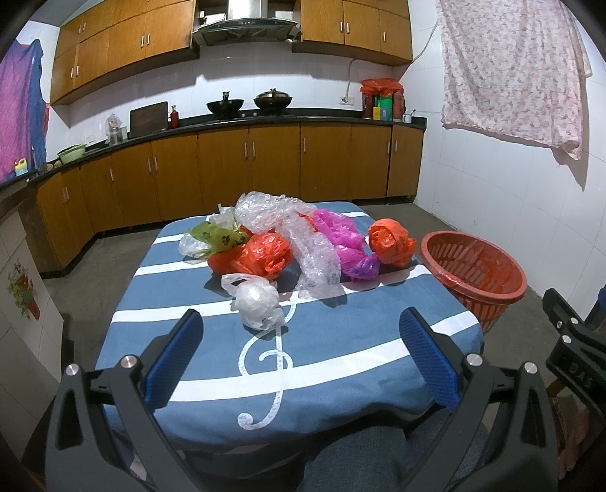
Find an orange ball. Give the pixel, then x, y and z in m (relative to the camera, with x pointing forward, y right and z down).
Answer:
(390, 240), at (0.323, 0.125, -0.007)

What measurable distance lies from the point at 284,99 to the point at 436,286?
1.799 m

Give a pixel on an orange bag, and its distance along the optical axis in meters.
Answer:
[261, 256], 0.321 meters

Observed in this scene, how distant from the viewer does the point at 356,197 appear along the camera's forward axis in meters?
1.965

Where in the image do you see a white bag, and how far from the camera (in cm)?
[257,302], 26.3 cm

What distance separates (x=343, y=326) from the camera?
28.3cm

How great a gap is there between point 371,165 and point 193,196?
145.3cm

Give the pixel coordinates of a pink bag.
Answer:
(343, 240)

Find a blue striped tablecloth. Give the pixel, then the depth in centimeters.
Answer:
[343, 352], 24.7 centimeters

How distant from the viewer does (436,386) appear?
6.7 centimetres

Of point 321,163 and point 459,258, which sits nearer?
point 459,258

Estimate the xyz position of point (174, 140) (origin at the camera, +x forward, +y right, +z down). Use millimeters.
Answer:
(1398, -926, -758)

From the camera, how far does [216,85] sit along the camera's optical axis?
1.687 m

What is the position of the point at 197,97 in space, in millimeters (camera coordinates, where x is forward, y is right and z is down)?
(1695, -968, -1358)

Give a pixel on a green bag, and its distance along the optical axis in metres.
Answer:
(221, 236), 0.317 metres

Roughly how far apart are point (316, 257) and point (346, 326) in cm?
10.2

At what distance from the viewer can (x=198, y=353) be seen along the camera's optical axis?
0.793ft

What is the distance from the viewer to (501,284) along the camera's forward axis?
418 mm

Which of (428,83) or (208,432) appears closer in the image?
(208,432)

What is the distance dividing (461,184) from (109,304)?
2486 mm

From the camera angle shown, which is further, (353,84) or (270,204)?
(353,84)

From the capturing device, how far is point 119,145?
4.179ft

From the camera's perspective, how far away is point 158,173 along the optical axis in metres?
1.478
